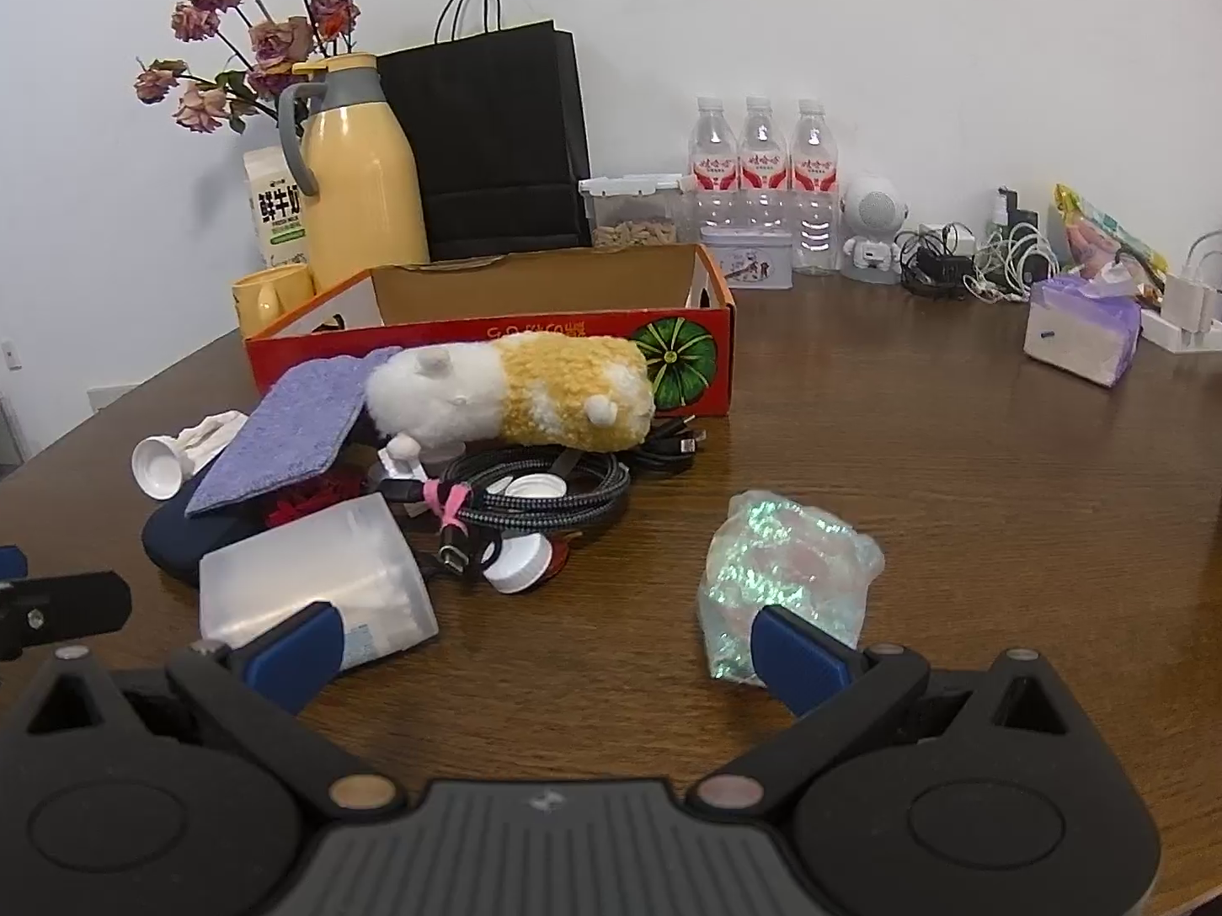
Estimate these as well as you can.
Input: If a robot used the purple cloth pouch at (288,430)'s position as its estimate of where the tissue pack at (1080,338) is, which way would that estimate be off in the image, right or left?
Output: left
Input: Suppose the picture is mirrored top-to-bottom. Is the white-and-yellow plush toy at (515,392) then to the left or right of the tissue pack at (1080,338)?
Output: left
